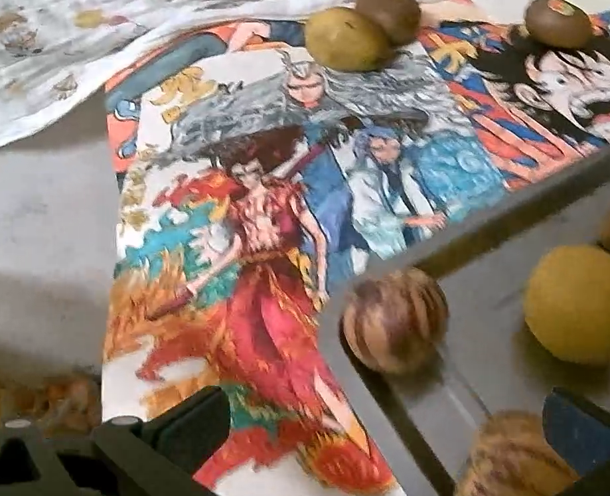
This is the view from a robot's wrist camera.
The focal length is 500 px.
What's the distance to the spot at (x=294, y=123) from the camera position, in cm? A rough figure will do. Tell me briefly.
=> Roughly 37 cm from the viewpoint.
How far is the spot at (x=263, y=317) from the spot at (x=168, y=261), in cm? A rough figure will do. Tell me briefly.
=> I'd say 7 cm.
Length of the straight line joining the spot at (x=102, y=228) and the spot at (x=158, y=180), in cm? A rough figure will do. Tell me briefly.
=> roughly 38 cm
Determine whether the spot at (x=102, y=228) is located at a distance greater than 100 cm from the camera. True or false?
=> false
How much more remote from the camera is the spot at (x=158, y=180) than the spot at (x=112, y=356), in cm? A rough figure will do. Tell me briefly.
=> Estimated 9 cm.
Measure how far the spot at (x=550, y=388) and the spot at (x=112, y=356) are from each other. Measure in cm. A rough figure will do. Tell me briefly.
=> Just about 23 cm.
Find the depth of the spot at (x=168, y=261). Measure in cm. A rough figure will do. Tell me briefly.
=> Close to 29 cm.
